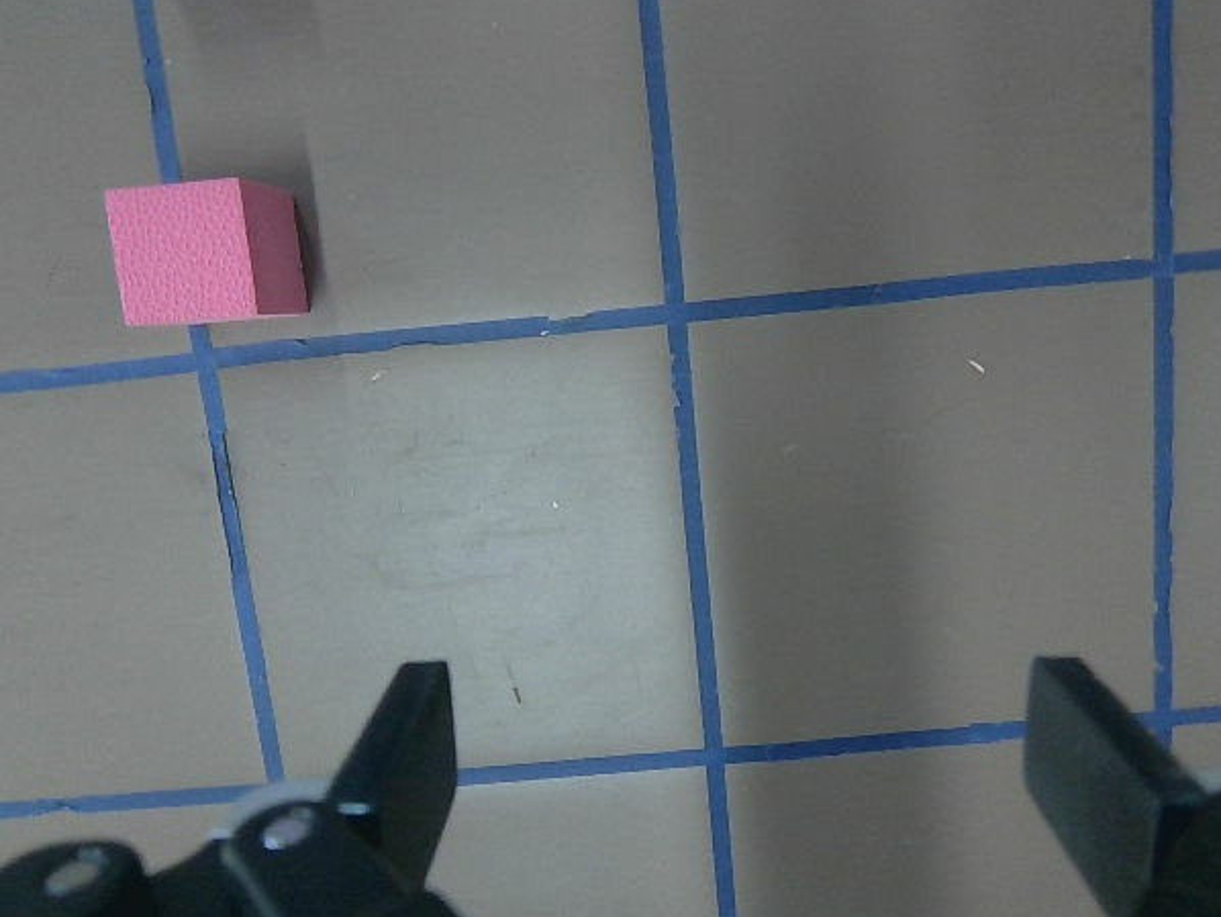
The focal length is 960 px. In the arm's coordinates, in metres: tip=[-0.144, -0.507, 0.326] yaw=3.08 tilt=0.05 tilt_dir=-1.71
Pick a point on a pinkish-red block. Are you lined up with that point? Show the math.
Pinkish-red block: at (207, 252)
Spot straight below the gripper: (705, 423)
Offset right in the picture ~ -0.216 m
Offset up in the picture ~ 0.087 m
Picture right, in the arm's axes = (cos(yaw), sin(yaw)) = (cos(3.08), sin(3.08)) = (-0.998, 0.062)
Picture up, in the arm's axes = (-sin(yaw), cos(yaw)) = (-0.062, -0.998)
Move = offset right * picture right + offset up * picture up = -0.216 * (-0.998, 0.062) + 0.087 * (-0.062, -0.998) = (0.210, -0.100) m
Goal = tip + move = (-0.144, -0.507) + (0.210, -0.100) = (0.066, -0.607) m
Distance to move = sqrt(0.210**2 + (-0.100)**2) = 0.233 m
Lined up (within 0.02 m)? 0.233 >= 0.02, so no
